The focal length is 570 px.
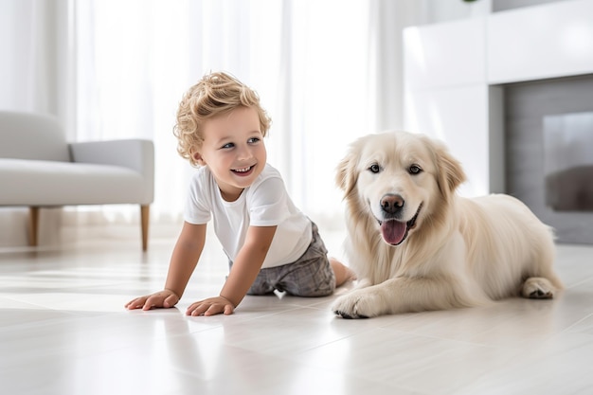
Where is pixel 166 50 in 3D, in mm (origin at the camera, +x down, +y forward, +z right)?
(-1190, 4605, -1056)

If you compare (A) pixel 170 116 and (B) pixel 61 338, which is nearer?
(B) pixel 61 338

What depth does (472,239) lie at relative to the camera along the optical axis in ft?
6.07

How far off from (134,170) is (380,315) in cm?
260

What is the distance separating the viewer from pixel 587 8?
14.0 ft

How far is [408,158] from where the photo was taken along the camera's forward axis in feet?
5.56

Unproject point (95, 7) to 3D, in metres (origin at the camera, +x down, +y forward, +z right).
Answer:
(-1.42, 4.23, -1.50)

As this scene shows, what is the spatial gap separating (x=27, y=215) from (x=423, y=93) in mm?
3450

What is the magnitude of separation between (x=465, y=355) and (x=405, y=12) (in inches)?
226

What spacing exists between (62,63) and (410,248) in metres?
3.36

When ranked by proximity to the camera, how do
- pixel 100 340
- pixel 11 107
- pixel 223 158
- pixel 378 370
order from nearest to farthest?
pixel 378 370 < pixel 100 340 < pixel 223 158 < pixel 11 107

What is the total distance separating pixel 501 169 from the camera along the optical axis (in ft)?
15.9

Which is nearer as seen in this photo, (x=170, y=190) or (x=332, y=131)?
(x=170, y=190)

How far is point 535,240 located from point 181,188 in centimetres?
322

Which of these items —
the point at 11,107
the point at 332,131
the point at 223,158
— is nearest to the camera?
the point at 223,158

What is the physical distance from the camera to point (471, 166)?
15.9ft

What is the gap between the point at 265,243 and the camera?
1662 millimetres

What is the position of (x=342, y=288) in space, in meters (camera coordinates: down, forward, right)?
(0.35, 2.19, 0.18)

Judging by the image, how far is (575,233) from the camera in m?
4.39

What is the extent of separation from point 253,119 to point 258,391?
89 centimetres

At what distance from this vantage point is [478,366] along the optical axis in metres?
1.10

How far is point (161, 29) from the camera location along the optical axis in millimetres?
4578

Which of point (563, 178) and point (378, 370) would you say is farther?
point (563, 178)
